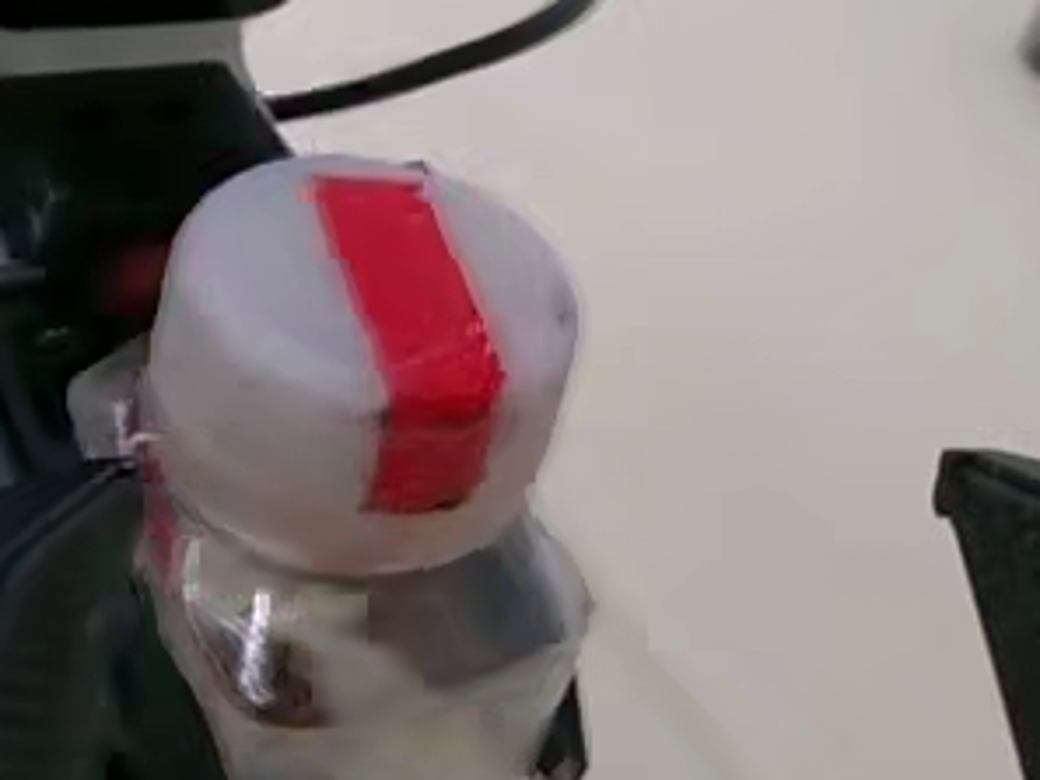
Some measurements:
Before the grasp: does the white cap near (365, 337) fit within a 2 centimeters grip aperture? nope
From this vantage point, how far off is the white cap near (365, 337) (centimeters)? ~12.7 centimeters
